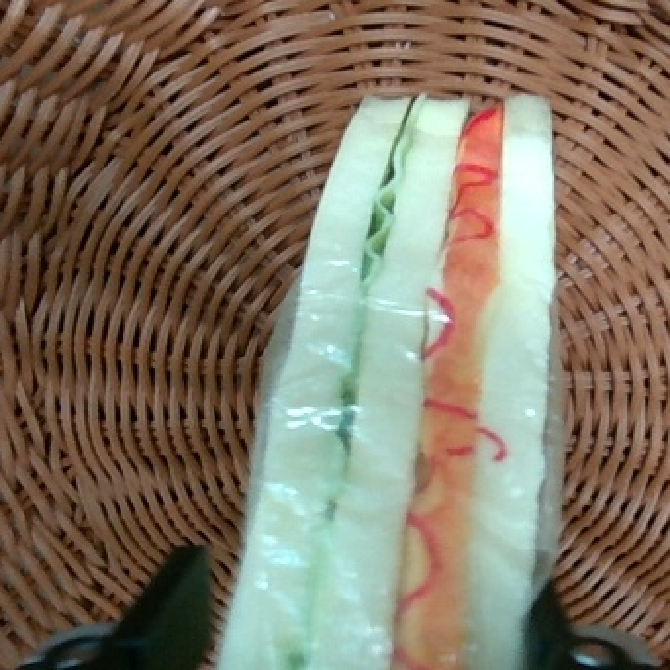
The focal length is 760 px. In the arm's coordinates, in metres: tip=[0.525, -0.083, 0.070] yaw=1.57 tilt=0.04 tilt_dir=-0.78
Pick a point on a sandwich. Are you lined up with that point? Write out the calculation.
Sandwich: pixel (414, 445)
Going straight down, the gripper lands at: (362, 578)
Offset right in the picture ≈ 0.013 m
Offset up in the picture ≈ 0.037 m
Picture right, in the arm's axes = (cos(yaw), sin(yaw)) = (cos(1.57), sin(1.57)) = (0.001, 1.000)
Picture up, in the arm's axes = (-sin(yaw), cos(yaw)) = (-1.000, 0.001)
Move = offset right × picture right + offset up × picture up = 0.013 × (0.001, 1.000) + 0.037 × (-1.000, 0.001) = (-0.037, 0.013) m
New position = tip + move = (0.525, -0.083) + (-0.037, 0.013) = (0.488, -0.070) m
Length of the move = √((-0.037)² + 0.013²) = 0.039 m
Lined up (within 0.02 m)? 0.039 ≥ 0.02, so no
